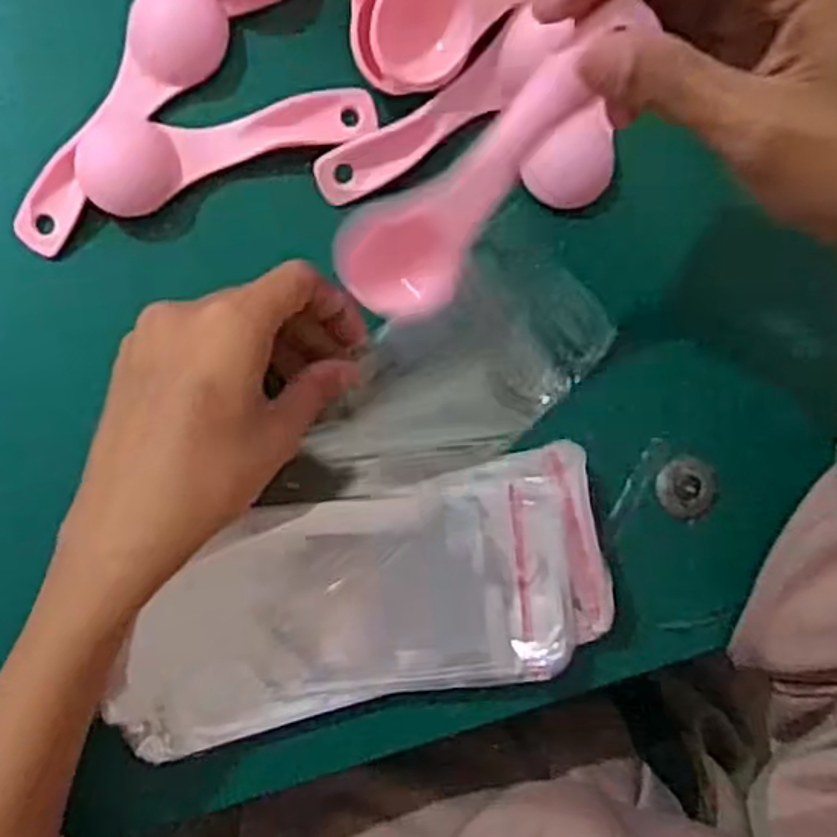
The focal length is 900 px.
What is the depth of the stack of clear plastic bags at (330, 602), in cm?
35.3
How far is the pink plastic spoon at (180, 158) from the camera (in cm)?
33.8
